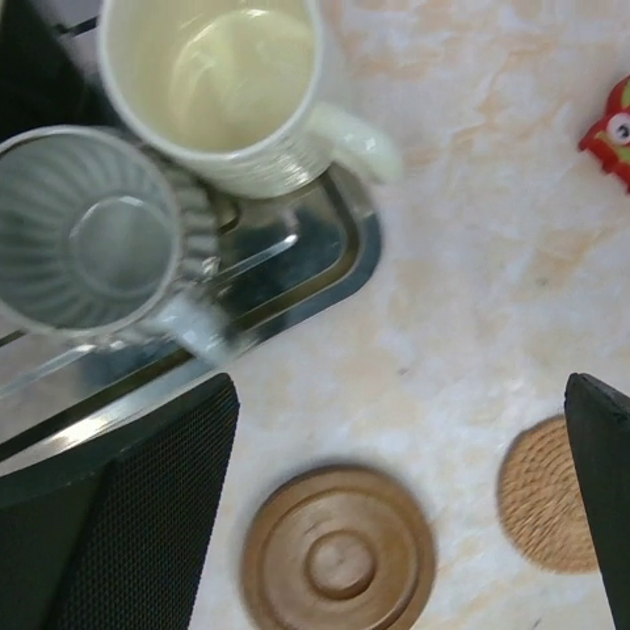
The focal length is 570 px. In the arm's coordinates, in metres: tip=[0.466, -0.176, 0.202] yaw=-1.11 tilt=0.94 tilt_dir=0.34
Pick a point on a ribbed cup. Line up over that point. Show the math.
Ribbed cup: pixel (71, 230)
Going straight down, the gripper lands at: (348, 365)
Error right in the image ≈ -0.146 m
Error up in the image ≈ 0.071 m
Image right, in the arm's axes = (cos(yaw), sin(yaw)) = (cos(-1.11), sin(-1.11)) = (0.445, -0.896)
Image up, in the arm's axes = (-sin(yaw), cos(yaw)) = (0.896, 0.445)
Move = error right × image right + error up × image up = -0.146 × (0.445, -0.896) + 0.071 × (0.896, 0.445) = (-0.001, 0.162) m
Goal = tip + move = (0.466, -0.176) + (-0.001, 0.162) = (0.465, -0.014) m
Length of the move = √((-0.001)² + 0.162²) = 0.162 m
Lined up before the move (within 0.02 m)? 0.162 ≥ 0.02, so no
